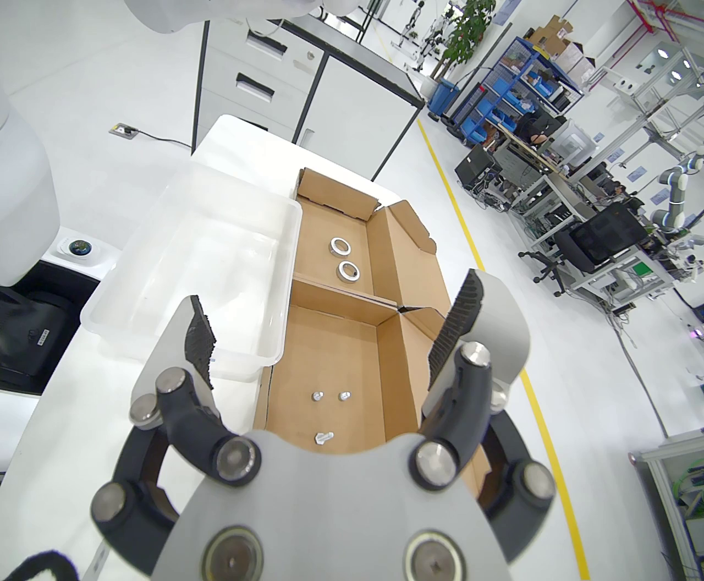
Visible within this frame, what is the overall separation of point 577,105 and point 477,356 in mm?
7536

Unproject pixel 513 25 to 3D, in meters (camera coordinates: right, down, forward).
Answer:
(3.180, -4.647, 4.357)

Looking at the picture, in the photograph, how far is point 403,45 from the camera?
16.971ft

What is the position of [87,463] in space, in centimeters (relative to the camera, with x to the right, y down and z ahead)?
(-25.4, 18.5, 24.9)

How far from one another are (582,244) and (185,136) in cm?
390.0

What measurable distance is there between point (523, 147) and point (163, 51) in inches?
168.88

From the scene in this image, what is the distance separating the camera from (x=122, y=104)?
151.8 cm

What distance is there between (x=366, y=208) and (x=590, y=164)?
4850 mm

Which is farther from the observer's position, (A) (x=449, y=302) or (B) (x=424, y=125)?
(B) (x=424, y=125)

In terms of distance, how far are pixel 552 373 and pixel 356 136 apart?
7.723 ft

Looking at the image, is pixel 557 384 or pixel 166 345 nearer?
pixel 166 345

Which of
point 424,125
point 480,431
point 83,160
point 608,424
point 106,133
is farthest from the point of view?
point 424,125

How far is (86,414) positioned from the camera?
10.61 inches

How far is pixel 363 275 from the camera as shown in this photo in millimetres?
592

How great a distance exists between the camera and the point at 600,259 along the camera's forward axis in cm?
269.5

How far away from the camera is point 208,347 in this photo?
10.9cm

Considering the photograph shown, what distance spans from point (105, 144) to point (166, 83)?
90.4 cm

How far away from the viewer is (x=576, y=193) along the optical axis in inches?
131.80

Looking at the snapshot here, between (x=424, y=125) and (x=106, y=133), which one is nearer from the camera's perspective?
(x=106, y=133)

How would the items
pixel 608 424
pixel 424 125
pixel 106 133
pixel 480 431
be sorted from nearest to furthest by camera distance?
pixel 480 431
pixel 106 133
pixel 608 424
pixel 424 125

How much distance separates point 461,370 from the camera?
7.8cm

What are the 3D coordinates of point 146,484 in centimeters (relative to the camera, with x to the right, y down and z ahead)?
(-4.9, 5.2, 6.4)

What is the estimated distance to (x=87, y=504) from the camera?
232 mm
